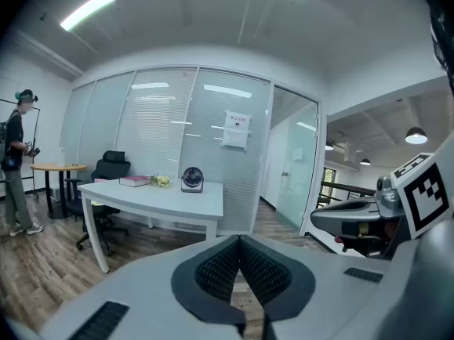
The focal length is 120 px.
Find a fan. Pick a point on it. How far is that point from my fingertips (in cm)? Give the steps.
Where the fingertips would meet: at (246, 234), depth ≈ 11.0 cm
Fan: at (192, 179), depth ≈ 87.1 cm
Forward = object depth - fingertip depth = 87.1 - 11.0 = 76.1 cm
Right of the fingertips ≈ -35.8 cm
Down from the fingertips ≈ -5.5 cm
Total distance = sqrt(forward^2 + right^2 + down^2) = sqrt(76.1^2 + (-35.8)^2 + (-5.5)^2) = 84.3 cm
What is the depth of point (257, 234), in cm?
179.7
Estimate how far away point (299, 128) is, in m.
2.217
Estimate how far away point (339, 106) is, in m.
1.450
